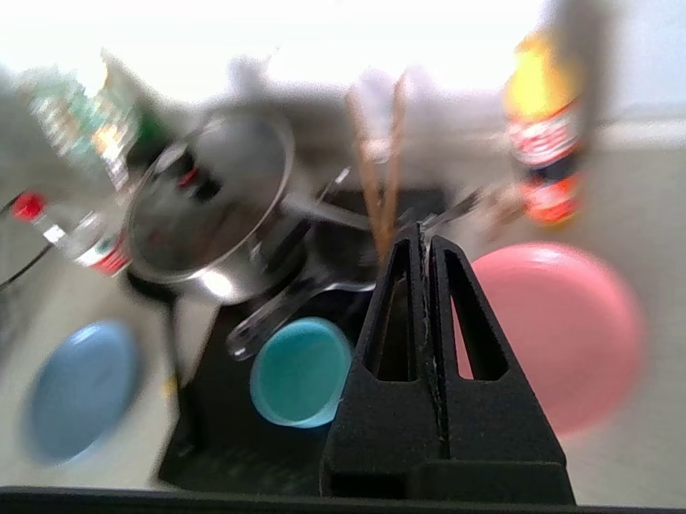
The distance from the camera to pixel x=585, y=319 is 46 centimetres.
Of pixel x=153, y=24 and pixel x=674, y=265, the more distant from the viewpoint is pixel x=153, y=24.
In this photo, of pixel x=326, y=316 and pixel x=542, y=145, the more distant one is pixel x=326, y=316.
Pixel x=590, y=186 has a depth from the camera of 53 centimetres.
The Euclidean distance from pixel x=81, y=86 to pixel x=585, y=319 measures 72 centimetres.
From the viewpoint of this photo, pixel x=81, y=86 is 67 centimetres away.
